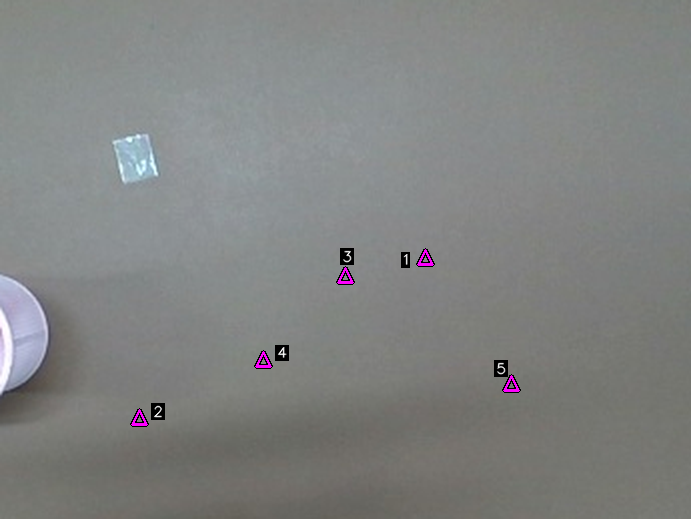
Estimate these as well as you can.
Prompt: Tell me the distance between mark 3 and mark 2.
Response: 17.3 cm

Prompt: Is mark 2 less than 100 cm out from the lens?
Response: Yes

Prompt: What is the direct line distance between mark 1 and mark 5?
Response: 10.9 cm

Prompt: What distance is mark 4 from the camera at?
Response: 53.0 cm

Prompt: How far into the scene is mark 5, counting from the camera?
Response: 55.6 cm

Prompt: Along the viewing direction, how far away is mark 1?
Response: 54.7 cm

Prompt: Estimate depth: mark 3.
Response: 53.9 cm

